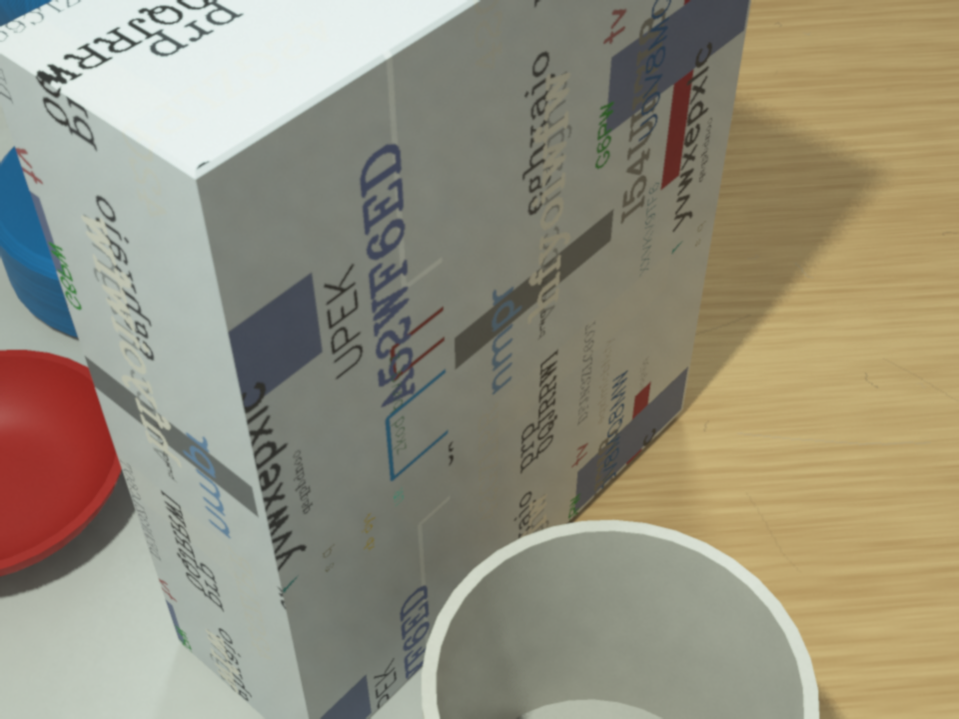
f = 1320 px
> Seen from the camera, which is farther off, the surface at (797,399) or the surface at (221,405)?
surface at (797,399)
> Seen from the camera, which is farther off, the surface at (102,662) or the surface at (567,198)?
surface at (102,662)
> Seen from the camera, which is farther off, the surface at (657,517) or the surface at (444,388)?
surface at (657,517)
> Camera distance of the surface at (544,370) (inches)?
13.1
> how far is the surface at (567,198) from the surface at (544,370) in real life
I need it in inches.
2.1
